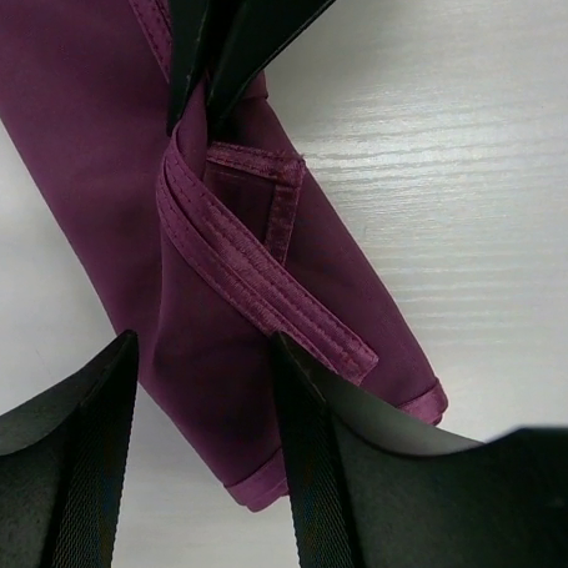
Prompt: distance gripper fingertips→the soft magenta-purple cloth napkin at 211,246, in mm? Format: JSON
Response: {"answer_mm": 31}

